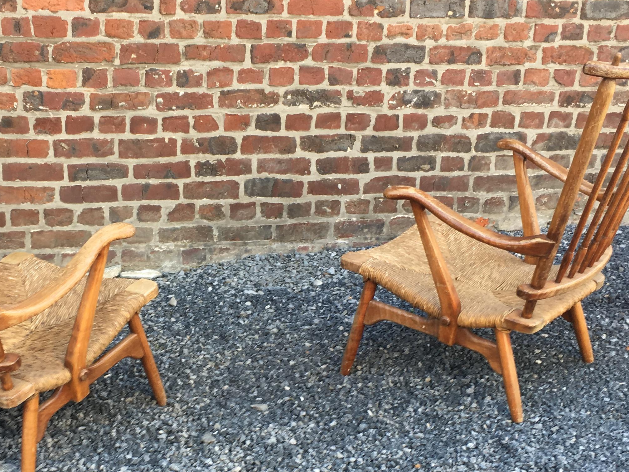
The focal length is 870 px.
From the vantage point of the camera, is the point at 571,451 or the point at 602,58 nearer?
the point at 571,451

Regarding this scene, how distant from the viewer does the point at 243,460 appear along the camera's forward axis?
7.88ft

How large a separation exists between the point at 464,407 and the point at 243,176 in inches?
59.4

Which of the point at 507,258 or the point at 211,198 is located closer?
the point at 507,258

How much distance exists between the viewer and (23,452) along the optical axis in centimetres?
219

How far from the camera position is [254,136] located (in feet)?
12.2

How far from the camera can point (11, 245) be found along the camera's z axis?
3508 mm

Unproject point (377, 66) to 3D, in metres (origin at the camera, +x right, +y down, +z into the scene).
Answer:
(0.25, -0.70, 3.78)

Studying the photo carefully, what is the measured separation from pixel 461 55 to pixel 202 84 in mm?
1114

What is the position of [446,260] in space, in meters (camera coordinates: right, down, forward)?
(0.42, 0.08, 2.90)

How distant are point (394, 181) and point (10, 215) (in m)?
1.67

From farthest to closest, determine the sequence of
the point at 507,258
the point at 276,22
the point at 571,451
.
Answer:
the point at 276,22
the point at 507,258
the point at 571,451

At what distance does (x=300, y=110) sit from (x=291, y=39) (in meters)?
0.29

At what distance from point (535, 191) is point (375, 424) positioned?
1.91 m

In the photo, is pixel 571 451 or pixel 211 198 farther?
pixel 211 198

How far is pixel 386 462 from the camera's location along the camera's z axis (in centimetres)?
242

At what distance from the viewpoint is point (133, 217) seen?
3656 mm

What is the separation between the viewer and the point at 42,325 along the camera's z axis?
2500 mm

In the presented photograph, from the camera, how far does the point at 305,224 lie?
12.8 feet

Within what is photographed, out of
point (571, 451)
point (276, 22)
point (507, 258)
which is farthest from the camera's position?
point (276, 22)

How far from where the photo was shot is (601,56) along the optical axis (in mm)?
4051

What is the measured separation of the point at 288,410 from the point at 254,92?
4.95ft

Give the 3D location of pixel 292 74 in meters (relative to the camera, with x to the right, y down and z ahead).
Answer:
(-0.10, -0.66, 3.69)
